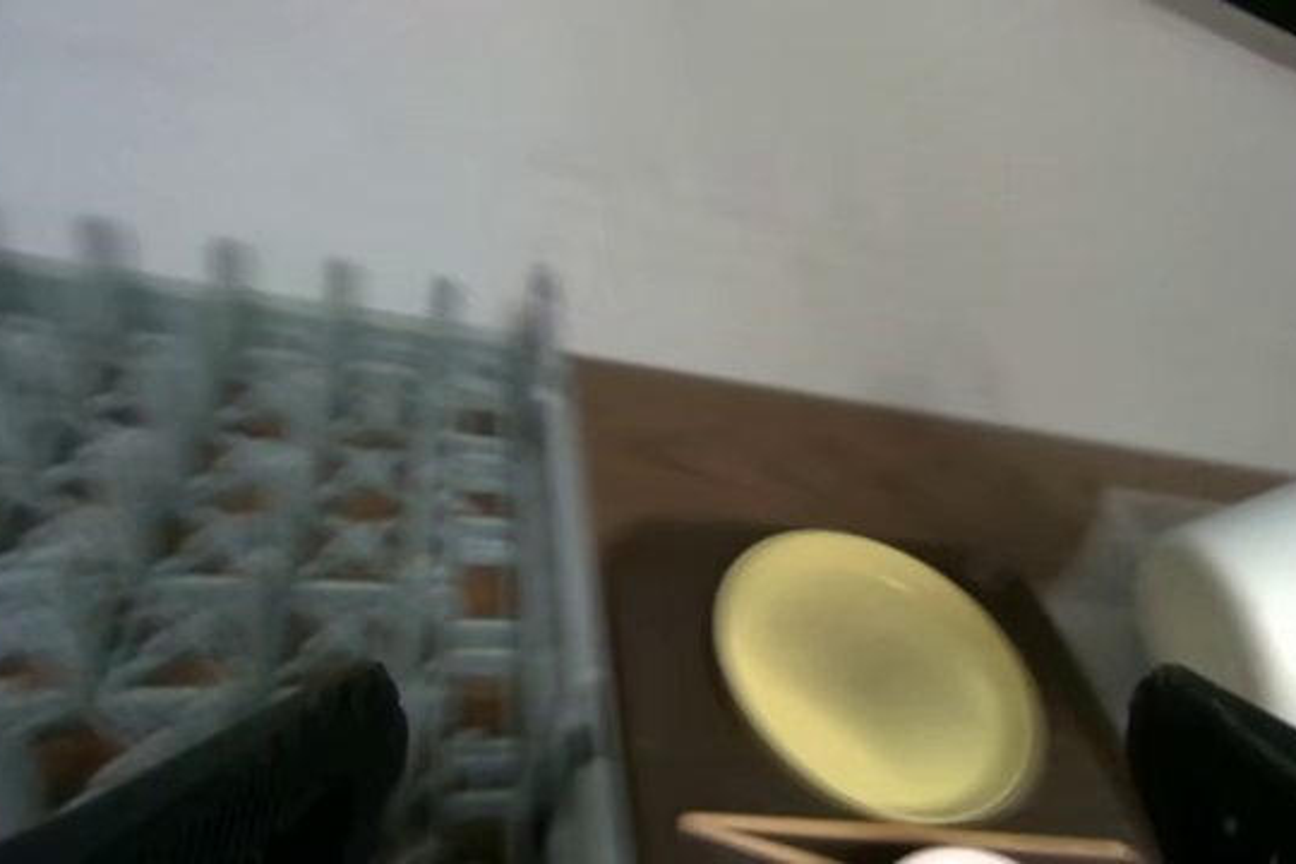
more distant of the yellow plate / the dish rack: the yellow plate
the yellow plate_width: 7.4 in
